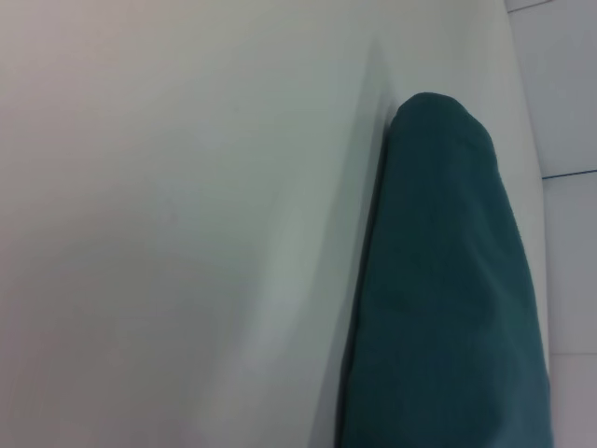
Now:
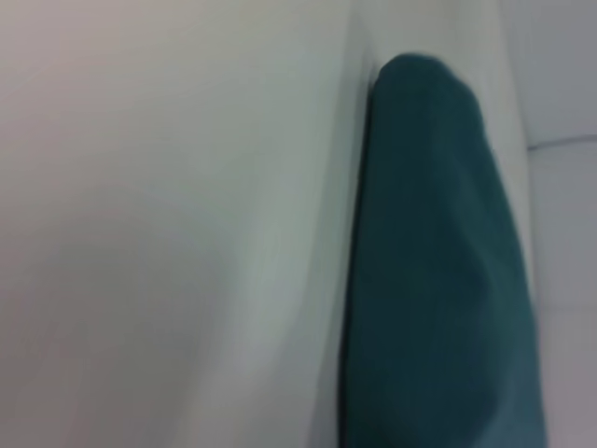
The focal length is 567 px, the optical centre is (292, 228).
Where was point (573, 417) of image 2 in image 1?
out of view
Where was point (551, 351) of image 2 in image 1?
[564, 408]
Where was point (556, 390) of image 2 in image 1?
out of view
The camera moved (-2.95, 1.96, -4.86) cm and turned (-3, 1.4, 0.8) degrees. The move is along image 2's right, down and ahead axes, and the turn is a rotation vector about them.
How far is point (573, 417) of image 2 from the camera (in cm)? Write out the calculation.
In image 1: out of view, so can't triangulate
Estimated depth: about 85.3 cm
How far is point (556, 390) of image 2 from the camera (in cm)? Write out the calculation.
In image 1: out of view, so can't triangulate
Estimated depth: about 88.7 cm
